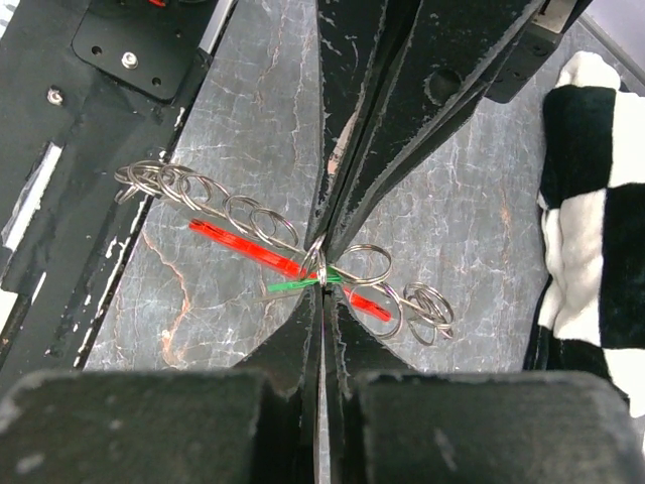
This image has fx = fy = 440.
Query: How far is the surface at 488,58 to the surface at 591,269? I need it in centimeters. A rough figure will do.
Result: About 41 cm.
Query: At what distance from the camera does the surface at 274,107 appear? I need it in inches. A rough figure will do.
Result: About 14 in.
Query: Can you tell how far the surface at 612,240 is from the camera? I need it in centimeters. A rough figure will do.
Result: About 40 cm.
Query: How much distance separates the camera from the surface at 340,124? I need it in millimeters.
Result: About 121 mm.
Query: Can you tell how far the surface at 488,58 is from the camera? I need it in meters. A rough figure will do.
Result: About 0.09 m.
